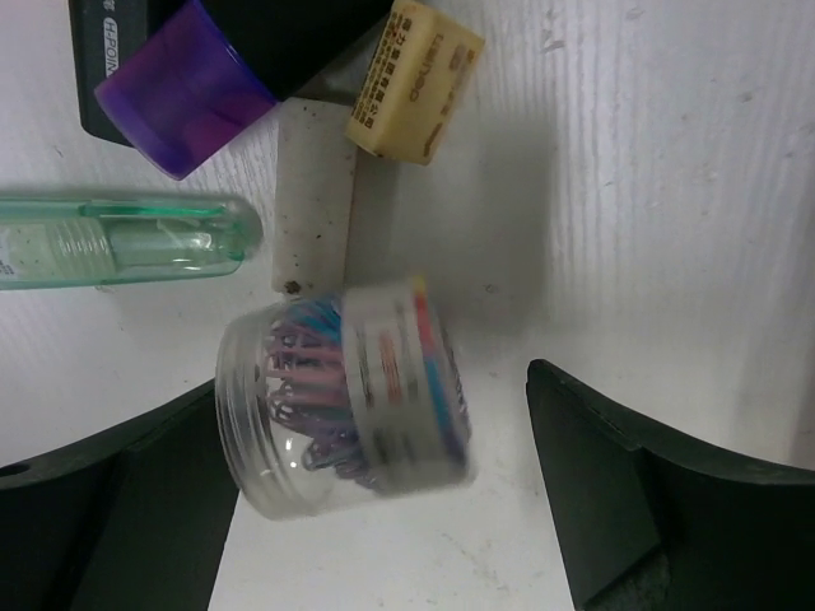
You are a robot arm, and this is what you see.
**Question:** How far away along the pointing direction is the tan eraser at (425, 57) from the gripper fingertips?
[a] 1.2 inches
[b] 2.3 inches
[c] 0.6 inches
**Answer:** a

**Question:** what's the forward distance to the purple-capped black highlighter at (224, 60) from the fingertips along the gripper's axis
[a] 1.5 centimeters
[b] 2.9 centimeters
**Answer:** b

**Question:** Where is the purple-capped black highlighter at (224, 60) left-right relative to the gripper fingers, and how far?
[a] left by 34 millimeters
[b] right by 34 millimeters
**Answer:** a

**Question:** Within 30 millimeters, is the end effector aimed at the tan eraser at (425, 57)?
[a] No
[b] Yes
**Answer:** a

